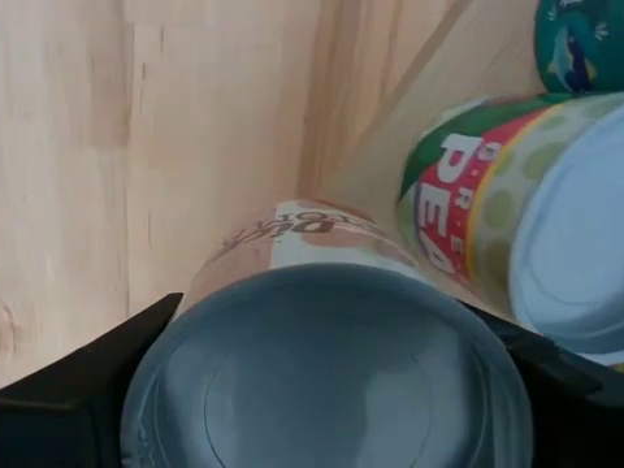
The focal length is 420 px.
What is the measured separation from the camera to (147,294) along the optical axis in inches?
11.23

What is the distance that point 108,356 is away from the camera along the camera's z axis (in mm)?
66

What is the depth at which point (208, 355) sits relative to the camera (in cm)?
6.5

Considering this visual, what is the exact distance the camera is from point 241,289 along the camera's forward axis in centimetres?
5.6

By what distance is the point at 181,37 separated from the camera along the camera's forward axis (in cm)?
24.3

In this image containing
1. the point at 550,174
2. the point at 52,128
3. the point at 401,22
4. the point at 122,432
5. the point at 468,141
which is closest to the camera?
the point at 122,432

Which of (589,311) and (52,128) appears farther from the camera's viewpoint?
(52,128)

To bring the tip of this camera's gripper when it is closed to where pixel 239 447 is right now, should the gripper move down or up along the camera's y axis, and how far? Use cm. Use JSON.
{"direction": "down", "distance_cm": 1.7}

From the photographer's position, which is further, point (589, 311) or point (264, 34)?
point (264, 34)

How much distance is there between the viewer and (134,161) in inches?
10.14

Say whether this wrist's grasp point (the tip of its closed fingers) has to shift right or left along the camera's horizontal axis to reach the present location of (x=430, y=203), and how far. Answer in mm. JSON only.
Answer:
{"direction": "right", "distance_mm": 34}

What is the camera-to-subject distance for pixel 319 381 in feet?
0.223

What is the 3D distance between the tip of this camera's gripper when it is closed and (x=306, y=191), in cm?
18.9

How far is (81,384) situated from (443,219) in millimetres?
96

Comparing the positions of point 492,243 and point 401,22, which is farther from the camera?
point 401,22

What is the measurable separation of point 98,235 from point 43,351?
0.096 meters

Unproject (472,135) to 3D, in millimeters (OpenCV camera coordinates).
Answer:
(43, -27, 120)

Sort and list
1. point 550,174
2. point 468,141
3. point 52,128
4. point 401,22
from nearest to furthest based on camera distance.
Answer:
1. point 550,174
2. point 468,141
3. point 52,128
4. point 401,22

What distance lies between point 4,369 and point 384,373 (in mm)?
315

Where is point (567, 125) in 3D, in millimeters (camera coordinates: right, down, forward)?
(55, -24, 97)

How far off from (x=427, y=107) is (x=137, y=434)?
0.123 m

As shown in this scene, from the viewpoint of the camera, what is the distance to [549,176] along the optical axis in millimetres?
93

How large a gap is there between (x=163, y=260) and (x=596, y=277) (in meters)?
0.243

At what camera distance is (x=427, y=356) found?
7.1 cm

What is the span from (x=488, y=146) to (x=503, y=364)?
0.191 feet

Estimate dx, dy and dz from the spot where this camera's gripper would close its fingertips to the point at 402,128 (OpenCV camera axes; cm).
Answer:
(2.9, -5.4, 3.1)

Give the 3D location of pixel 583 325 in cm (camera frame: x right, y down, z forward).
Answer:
(6.7, 2.3, 11.1)
